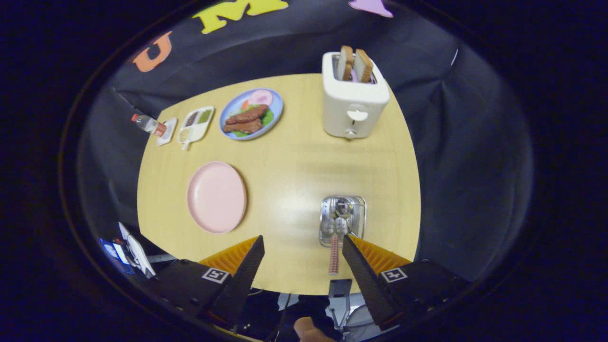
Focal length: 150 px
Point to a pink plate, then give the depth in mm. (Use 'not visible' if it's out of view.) <216, 197>, 354 mm
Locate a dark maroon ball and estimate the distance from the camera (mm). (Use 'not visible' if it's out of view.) not visible
